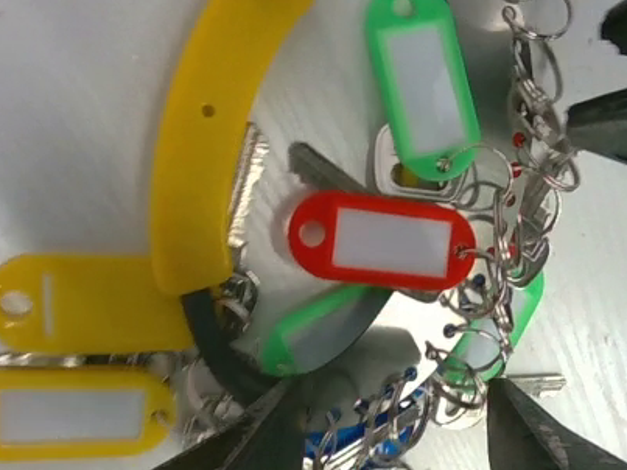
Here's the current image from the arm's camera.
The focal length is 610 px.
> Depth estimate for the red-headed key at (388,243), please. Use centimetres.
The red-headed key at (388,243) sits about 15.3 centimetres away.
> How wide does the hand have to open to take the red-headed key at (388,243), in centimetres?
Around 2.2 centimetres, I'd say.
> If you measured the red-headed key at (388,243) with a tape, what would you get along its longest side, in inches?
Around 1.9 inches long.
